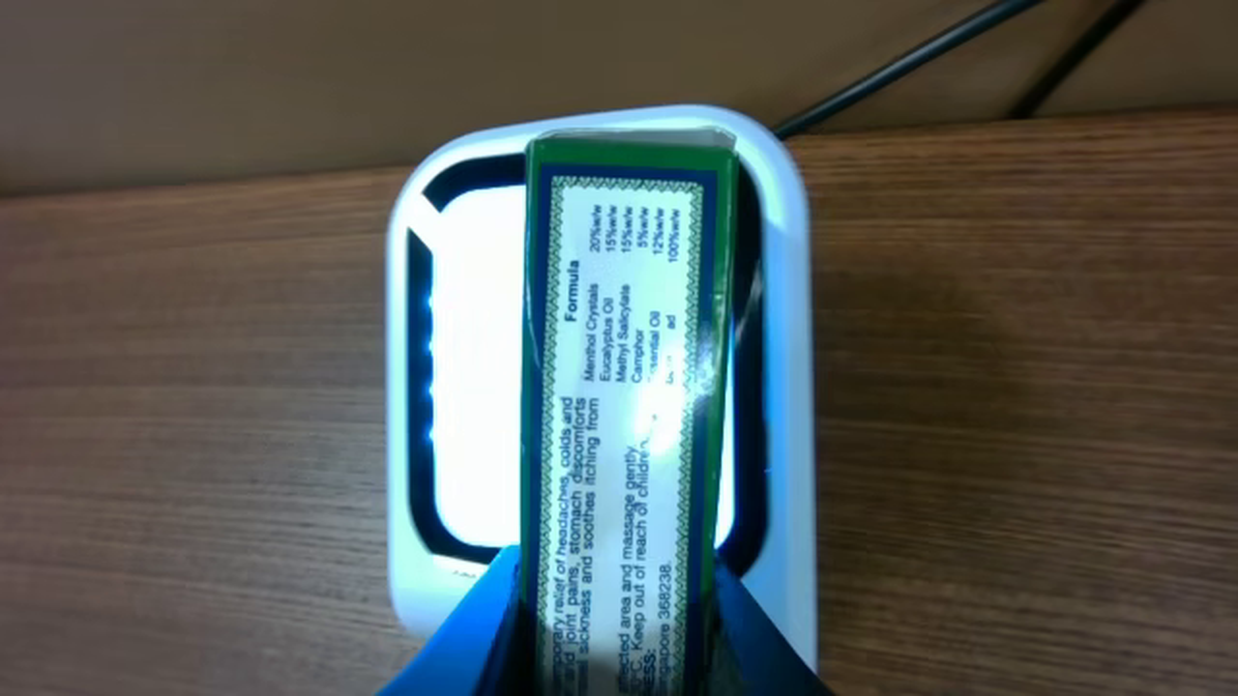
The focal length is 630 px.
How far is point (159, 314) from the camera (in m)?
0.275
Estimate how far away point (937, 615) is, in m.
0.158
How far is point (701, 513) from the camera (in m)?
0.075
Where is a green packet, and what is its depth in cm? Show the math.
Pixel: (629, 240)
Edge pixels: (522, 411), (721, 416)
Apparent span = √((721 - 522)² + (416 - 411)²) = 199 px
True span ≈ 2.4 cm
Distance = focal length × true span / apparent span = 630 × 2.4 / 199 = 7.6 cm
